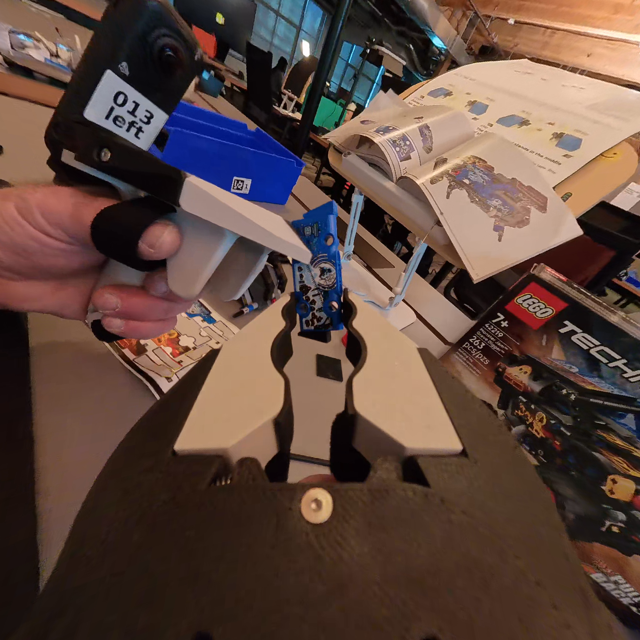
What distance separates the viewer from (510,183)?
0.962 ft

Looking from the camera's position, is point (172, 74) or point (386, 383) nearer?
point (386, 383)

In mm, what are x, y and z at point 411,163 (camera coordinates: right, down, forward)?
(115, -197, 338)

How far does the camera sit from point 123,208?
126 millimetres

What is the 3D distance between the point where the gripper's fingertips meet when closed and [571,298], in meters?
0.20

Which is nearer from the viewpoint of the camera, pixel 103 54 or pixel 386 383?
pixel 386 383

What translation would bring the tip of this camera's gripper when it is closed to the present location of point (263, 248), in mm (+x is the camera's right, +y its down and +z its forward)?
(-34, -27, 6)

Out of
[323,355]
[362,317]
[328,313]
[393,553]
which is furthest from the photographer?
[323,355]

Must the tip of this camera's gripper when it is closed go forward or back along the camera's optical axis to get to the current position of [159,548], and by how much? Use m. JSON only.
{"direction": "back", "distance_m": 0.108}

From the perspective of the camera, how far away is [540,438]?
24.1 centimetres

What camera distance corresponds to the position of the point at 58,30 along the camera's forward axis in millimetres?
899

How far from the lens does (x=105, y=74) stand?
148 millimetres

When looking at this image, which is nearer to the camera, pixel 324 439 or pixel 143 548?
pixel 143 548

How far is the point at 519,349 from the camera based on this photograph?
237mm

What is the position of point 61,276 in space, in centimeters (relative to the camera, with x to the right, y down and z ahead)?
(-15.6, -2.6, 16.2)

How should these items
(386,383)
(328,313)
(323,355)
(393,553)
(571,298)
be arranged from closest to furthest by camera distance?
1. (393,553)
2. (386,383)
3. (328,313)
4. (571,298)
5. (323,355)

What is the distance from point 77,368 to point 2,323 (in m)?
0.06

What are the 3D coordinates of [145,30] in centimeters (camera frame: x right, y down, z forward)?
(-9.4, -15.6, 14.5)

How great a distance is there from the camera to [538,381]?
0.23 metres

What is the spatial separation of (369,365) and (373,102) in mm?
490

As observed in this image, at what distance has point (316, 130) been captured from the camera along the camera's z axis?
247.7cm

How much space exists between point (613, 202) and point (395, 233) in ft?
15.33

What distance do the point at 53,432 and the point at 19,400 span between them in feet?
0.09

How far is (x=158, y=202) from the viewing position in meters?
0.14

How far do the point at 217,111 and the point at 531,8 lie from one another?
6307mm

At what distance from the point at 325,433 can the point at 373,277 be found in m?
0.36

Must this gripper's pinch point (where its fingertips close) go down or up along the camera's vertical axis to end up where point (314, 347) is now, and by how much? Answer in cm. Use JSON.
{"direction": "down", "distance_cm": 4.9}
